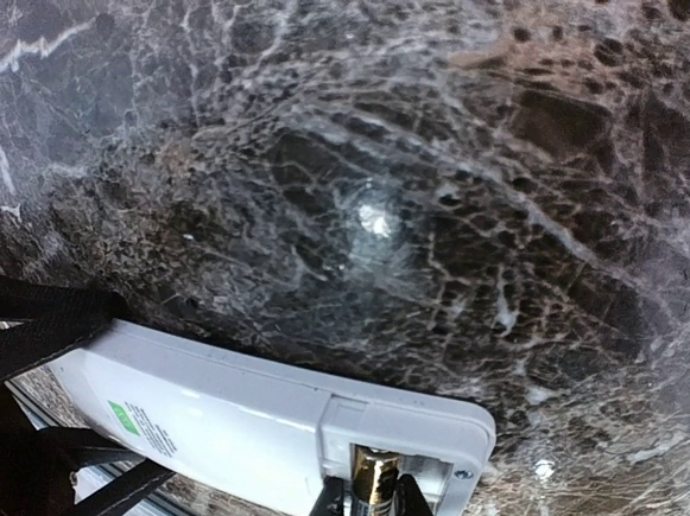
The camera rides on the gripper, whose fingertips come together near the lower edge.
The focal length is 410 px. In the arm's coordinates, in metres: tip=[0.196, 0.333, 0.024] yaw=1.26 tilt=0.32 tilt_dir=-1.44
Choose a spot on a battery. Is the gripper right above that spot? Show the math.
Battery: pixel (375, 467)
Spot straight below the gripper: (370, 491)
Offset right in the image ≈ 0.001 m
Offset up in the image ≈ 0.018 m
Image right, in the arm's axes = (cos(yaw), sin(yaw)) = (cos(1.26), sin(1.26)) = (0.306, 0.952)
Image up, in the arm's axes = (-sin(yaw), cos(yaw)) = (-0.952, 0.306)
Move = offset right * image right + offset up * image up = 0.001 * (0.306, 0.952) + 0.018 * (-0.952, 0.306) = (-0.017, 0.006) m
Target = tip + move = (0.196, 0.333) + (-0.017, 0.006) = (0.179, 0.339) m
Length of the move = sqrt((-0.017)^2 + 0.006^2) = 0.018 m
Lined up (within 0.02 m)? 0.018 < 0.02, so yes
